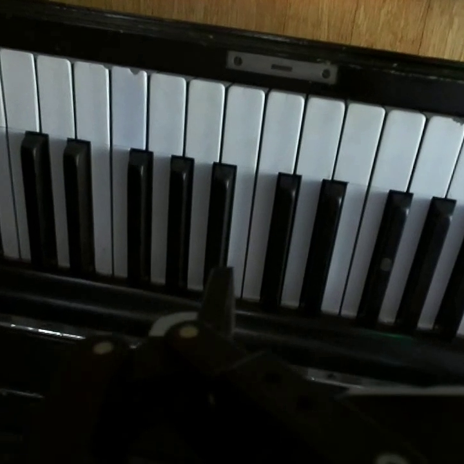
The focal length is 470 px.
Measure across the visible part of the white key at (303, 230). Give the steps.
True size ≈ 14.5 cm
Edges: (290, 306), (327, 98)
Size in pixels = √((327 - 290)² + (306 - 98)²) = 211 px
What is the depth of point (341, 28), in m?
0.936
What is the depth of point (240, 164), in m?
0.298
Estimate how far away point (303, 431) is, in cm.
7.7
